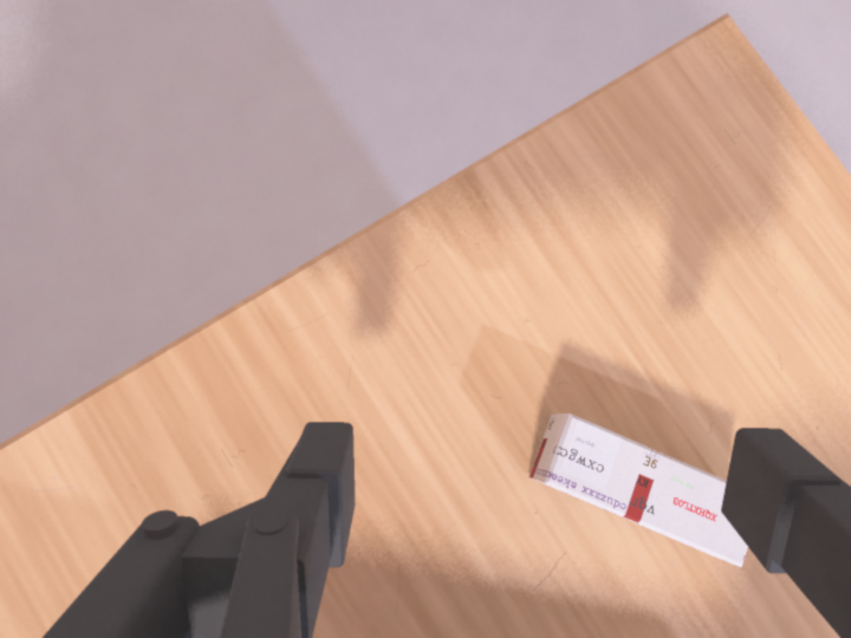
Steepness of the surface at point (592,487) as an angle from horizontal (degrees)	0
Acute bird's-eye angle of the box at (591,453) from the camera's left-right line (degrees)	23
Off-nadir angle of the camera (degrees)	11
